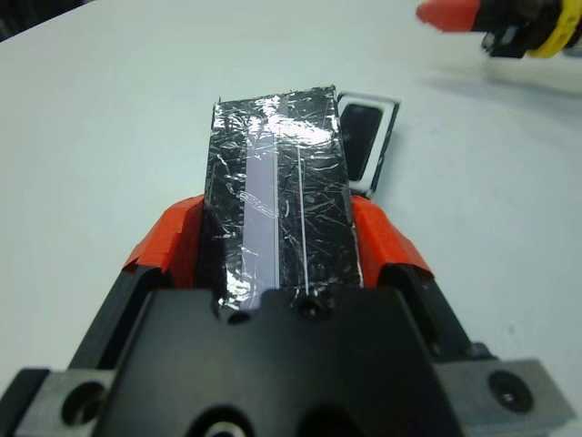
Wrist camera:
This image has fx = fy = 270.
(1) need distance the lid located at column 277, row 191 to the box located at column 366, row 138
Say it as you would aloud.
Solution: eleven centimetres
(2) distance camera the lid located at column 277, row 191
Say it as you would aloud.
Solution: twelve centimetres
(3) How far into the scene is the box located at column 366, row 138, counting from the camera? Say it as you would aloud.
Solution: nineteen centimetres
(4) Depth of the spot at column 449, row 116 from the viewer? Say it as you would aloud.
Solution: twenty-three centimetres
(5) What's the distance to the spot at column 572, row 325 from the camera position? Say it as you would aloud.
Solution: thirteen centimetres
(6) Estimate depth: the spot at column 476, row 148. Say it as you would aloud.
Solution: twenty-one centimetres
